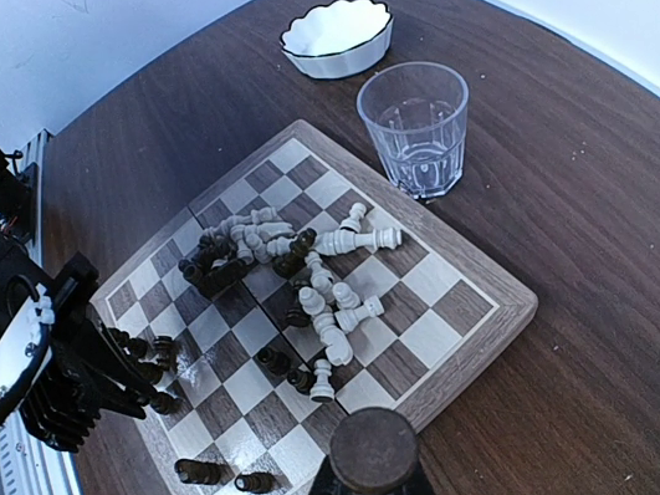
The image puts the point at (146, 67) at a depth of 66.5 cm.
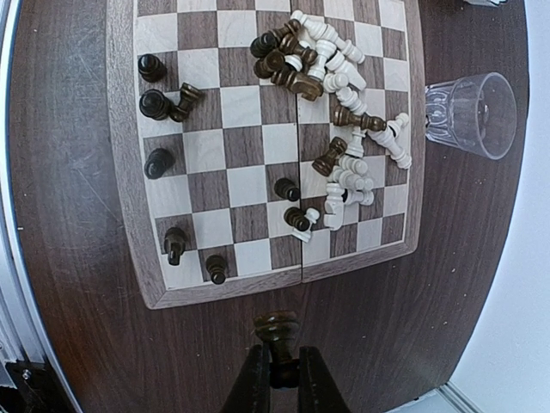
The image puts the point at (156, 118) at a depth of 17.6 cm.
